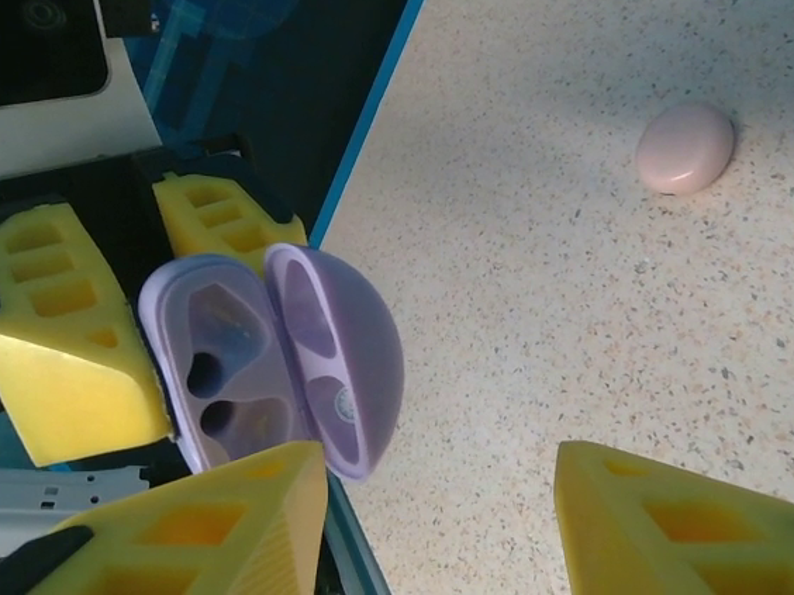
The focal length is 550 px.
Measured against the lilac charging case at [293, 359], the pinkish round disc falls to the right in the image.
In this shot, the vertical image direction of the pinkish round disc with respect to the lilac charging case at [293, 359] is up.
Against the lilac charging case at [293, 359], in depth from the camera, the pinkish round disc is farther.
